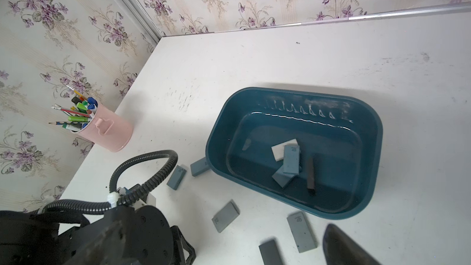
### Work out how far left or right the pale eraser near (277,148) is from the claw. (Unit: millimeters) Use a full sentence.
To line the gripper up with the pale eraser near (277,148), it needs to move 102 mm right.

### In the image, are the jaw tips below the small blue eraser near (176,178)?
Yes.

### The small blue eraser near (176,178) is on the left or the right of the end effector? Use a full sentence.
From the hand's current position, the small blue eraser near (176,178) is to the left.

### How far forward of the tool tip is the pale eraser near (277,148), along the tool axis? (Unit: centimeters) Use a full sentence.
Depth-wise, along the approach, the pale eraser near (277,148) lies in front of the fingers by 23.7 cm.

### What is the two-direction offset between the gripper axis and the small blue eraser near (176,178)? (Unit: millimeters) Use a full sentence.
The in-plane displacement from the gripper axis to the small blue eraser near (176,178) amounts to 93 mm left and 203 mm down.

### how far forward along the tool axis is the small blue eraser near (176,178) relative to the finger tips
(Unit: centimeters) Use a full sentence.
Projected onto the approach axis, the distance from the fingertips to the small blue eraser near (176,178) comes to 26.6 cm.

